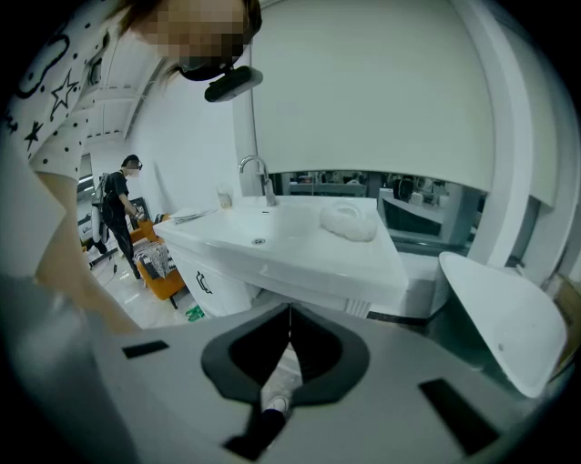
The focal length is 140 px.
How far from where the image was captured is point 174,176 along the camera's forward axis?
117.1 cm

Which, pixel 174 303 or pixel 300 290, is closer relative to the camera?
pixel 300 290

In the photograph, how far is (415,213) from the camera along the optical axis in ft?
3.418

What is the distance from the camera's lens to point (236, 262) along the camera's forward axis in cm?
30.0

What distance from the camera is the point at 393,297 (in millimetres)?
175

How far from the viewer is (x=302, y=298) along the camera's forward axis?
0.314 metres

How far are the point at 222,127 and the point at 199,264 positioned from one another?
0.841m

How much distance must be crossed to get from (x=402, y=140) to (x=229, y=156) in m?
1.000

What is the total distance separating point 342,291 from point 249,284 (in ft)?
0.994

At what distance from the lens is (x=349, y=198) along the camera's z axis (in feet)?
1.982

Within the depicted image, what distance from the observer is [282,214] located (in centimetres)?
62.8

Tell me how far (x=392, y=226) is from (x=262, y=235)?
1363 millimetres

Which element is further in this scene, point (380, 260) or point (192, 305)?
point (192, 305)

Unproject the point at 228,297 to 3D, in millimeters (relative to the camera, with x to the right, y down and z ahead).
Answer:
(-258, 270, 507)

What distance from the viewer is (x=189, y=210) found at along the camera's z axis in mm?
684

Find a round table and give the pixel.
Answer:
(504, 317)

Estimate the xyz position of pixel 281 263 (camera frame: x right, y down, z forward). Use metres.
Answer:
(-0.016, 0.057, 0.244)

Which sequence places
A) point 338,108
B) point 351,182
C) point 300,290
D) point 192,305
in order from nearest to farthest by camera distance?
point 300,290 → point 338,108 → point 192,305 → point 351,182

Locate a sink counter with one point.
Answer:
(300, 245)
